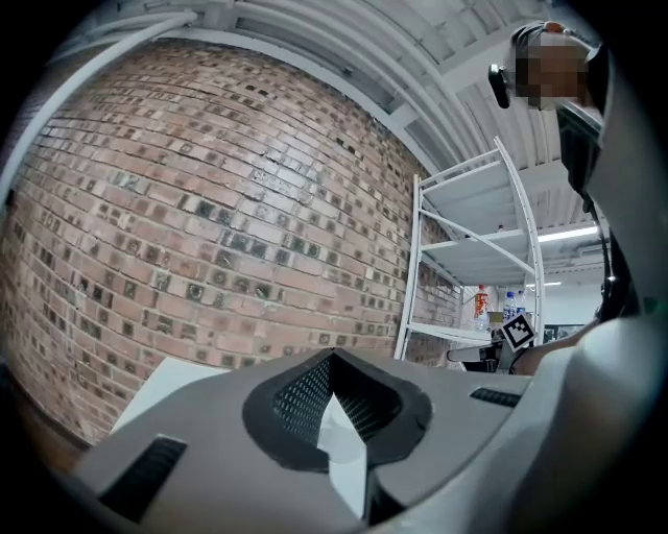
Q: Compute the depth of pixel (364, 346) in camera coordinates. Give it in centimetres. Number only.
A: 65.6
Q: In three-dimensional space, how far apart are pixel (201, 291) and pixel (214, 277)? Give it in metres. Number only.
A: 0.055
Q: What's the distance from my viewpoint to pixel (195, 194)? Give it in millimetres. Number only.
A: 375
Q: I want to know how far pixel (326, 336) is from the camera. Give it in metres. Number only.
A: 0.565
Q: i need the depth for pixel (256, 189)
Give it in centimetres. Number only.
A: 47.9
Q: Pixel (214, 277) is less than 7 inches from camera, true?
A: nope
